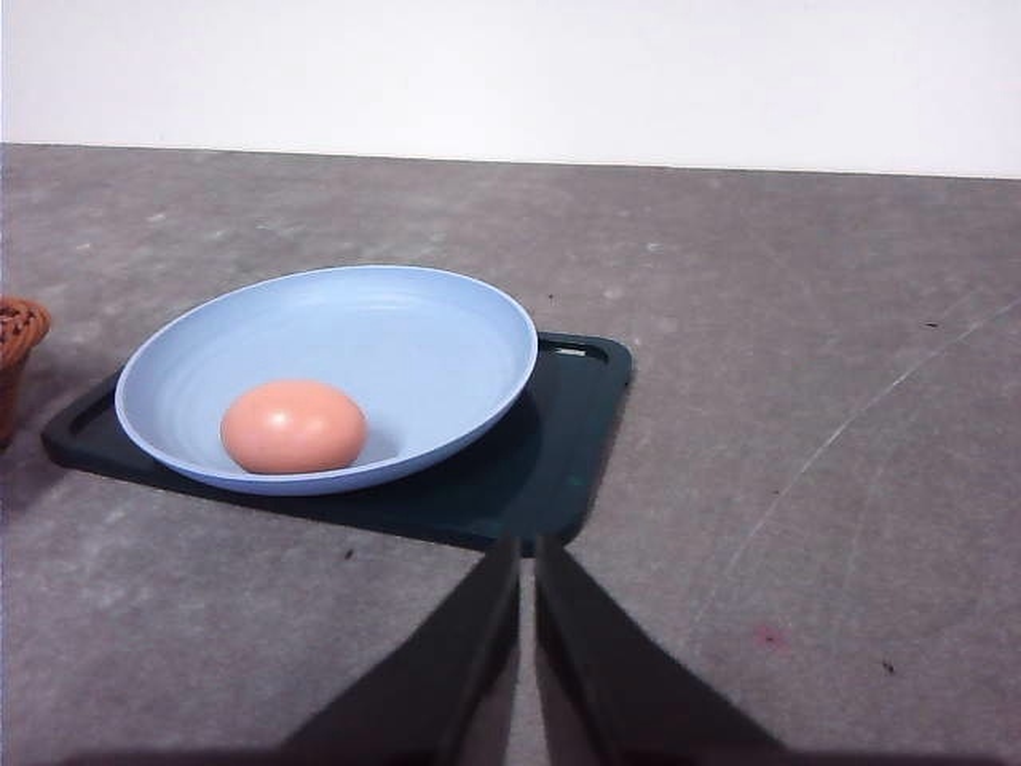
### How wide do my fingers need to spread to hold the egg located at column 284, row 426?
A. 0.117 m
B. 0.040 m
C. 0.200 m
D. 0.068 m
B

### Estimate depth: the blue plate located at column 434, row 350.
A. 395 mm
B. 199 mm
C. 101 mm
A

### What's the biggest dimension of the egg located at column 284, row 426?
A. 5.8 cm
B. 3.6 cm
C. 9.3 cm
A

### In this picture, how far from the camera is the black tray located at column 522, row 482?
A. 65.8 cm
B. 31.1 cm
B

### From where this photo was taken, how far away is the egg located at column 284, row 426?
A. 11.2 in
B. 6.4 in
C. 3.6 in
A

